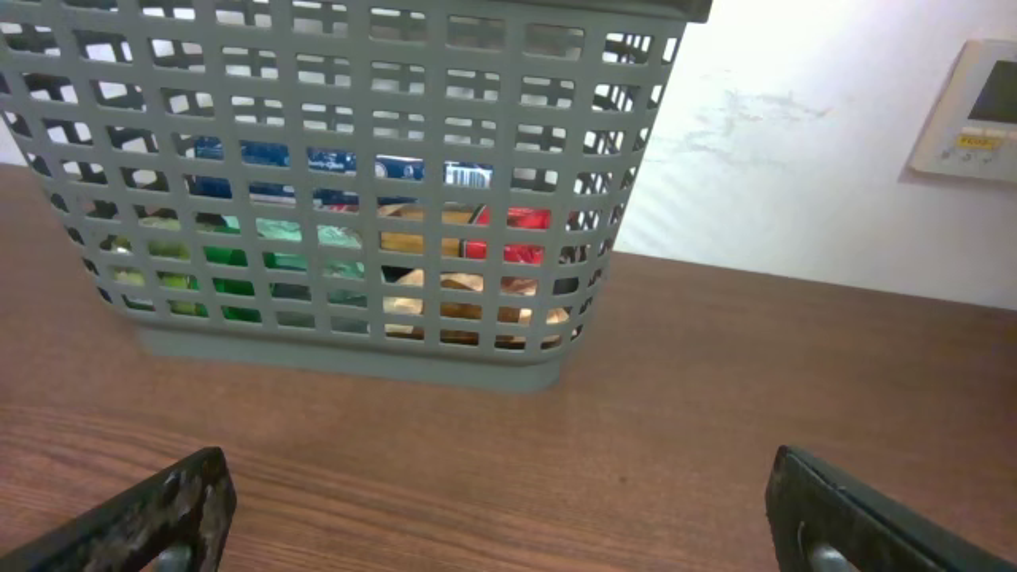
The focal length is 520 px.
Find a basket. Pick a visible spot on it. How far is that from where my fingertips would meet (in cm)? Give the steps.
Where the fingertips would meet: pixel (502, 474), depth ≈ 9.5 cm
Basket: pixel (337, 172), depth ≈ 27.8 cm
Ahead = object depth - fingertip depth = 27.8 - 9.5 = 18.3 cm
Right of the fingertips ≈ -9.0 cm
Down from the fingertips ≈ -9.6 cm
Total distance = √(ahead² + right² + down²) = √(18.3² + (-9.0)² + (-9.6)²) = 22.5 cm
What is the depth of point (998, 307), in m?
0.585
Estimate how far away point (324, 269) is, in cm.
31.9
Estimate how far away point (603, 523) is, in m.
0.290
